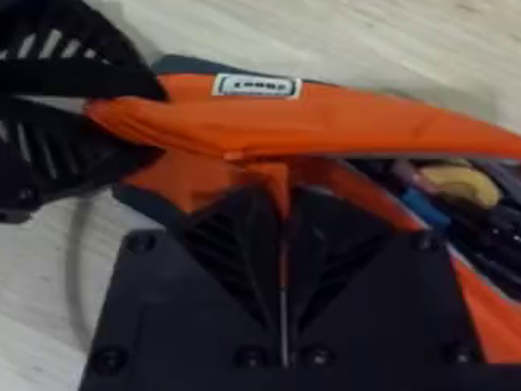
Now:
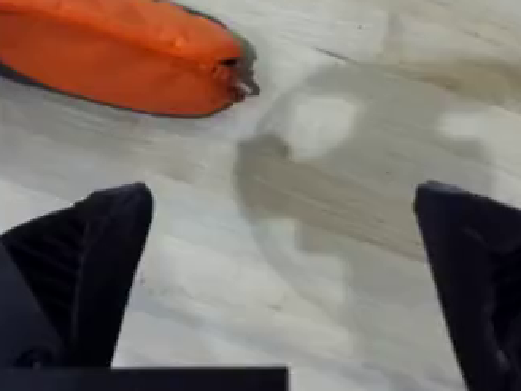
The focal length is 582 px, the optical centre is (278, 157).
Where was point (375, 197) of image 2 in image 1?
out of view
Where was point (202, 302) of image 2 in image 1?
out of view
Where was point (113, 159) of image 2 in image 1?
hidden
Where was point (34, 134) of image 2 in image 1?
hidden
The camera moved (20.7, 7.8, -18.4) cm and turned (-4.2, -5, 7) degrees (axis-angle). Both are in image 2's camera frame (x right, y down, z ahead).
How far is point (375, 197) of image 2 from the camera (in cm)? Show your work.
Match in image 1: out of view, so can't triangulate
Depth by eye ≈ 46.5 cm
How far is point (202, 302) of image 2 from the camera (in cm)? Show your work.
Match in image 1: out of view, so can't triangulate
Depth by eye ≈ 48.1 cm
